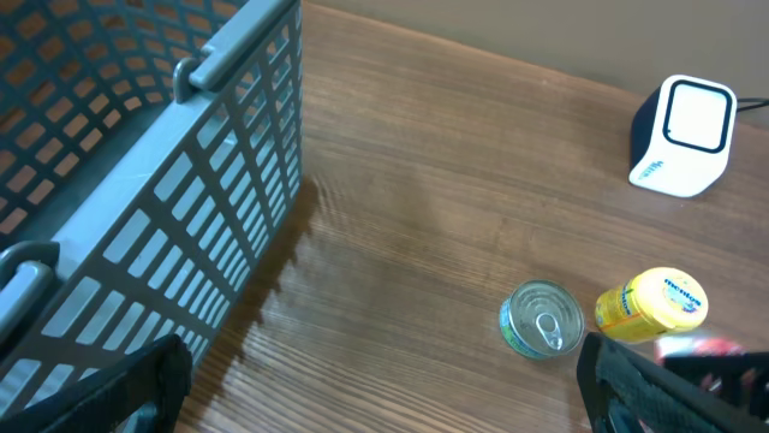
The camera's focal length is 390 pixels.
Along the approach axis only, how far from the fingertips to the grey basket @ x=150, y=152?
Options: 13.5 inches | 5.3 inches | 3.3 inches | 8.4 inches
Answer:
3.3 inches
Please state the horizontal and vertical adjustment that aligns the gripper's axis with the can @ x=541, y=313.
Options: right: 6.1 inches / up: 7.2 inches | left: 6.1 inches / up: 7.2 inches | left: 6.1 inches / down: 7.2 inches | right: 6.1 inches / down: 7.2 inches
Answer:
right: 6.1 inches / down: 7.2 inches
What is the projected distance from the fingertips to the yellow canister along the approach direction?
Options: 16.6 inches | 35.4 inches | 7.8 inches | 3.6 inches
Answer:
7.8 inches
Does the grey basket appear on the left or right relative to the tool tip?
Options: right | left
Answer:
left
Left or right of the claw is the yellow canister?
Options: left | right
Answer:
right
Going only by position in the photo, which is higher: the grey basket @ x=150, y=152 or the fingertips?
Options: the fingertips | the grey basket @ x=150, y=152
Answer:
the grey basket @ x=150, y=152
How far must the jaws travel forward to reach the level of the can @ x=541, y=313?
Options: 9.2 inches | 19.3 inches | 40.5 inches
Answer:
9.2 inches
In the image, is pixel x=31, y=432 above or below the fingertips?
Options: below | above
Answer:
below
